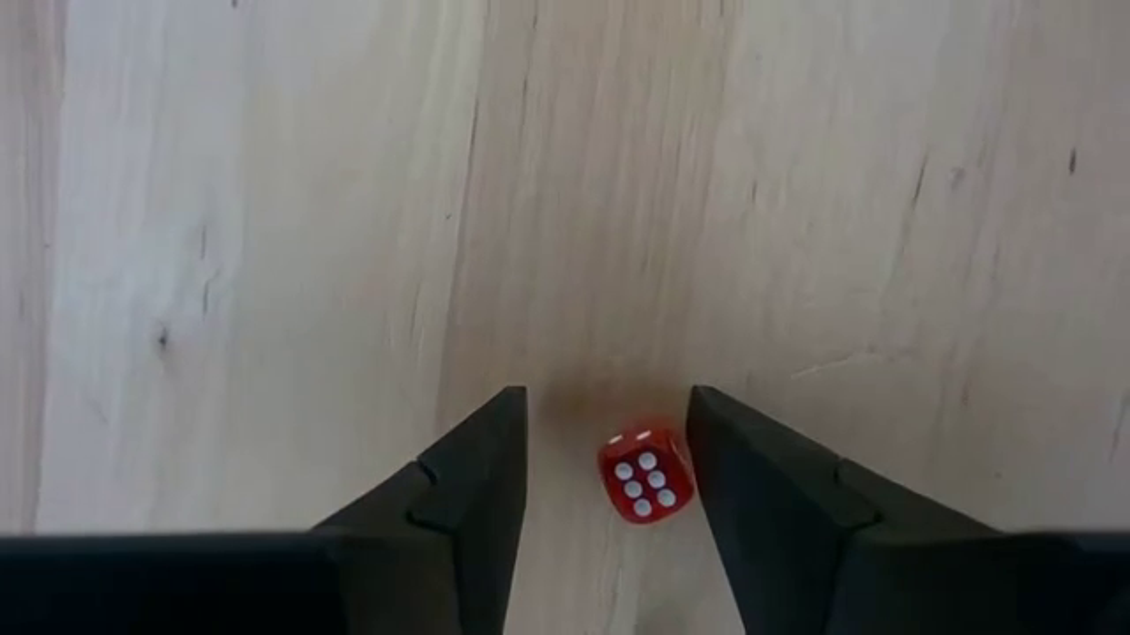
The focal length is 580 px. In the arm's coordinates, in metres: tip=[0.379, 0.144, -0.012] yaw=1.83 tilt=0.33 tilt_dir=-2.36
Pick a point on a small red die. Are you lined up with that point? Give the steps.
Small red die: pixel (645, 477)
Spot straight below the gripper: (618, 410)
Offset right in the image ≈ 0.005 m
Offset up in the image ≈ -0.011 m
Image right, in the arm's axes = (cos(yaw), sin(yaw)) = (cos(1.83), sin(1.83)) = (-0.256, 0.967)
Image up, in the arm's axes = (-sin(yaw), cos(yaw)) = (-0.967, -0.256)
Move = offset right × image right + offset up × image up = 0.005 × (-0.256, 0.967) + (-0.011) × (-0.967, -0.256) = (0.009, 0.008) m
New position = tip + move = (0.379, 0.144) + (0.009, 0.008) = (0.388, 0.152) m
Length of the move = √(0.009² + 0.008²) = 0.012 m
Lined up (within 0.02 m)? 0.012 < 0.02, so yes
